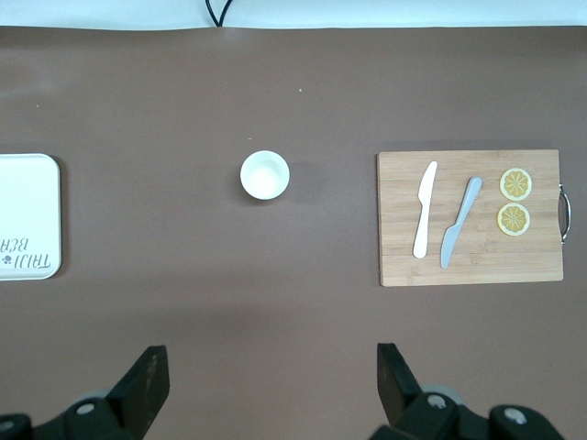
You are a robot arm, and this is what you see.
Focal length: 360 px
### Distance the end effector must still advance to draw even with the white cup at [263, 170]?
42.8 centimeters

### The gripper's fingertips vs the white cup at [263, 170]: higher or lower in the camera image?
Lower

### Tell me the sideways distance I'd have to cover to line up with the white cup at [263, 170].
Left: 3.7 centimeters

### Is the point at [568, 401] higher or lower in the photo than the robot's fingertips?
Lower

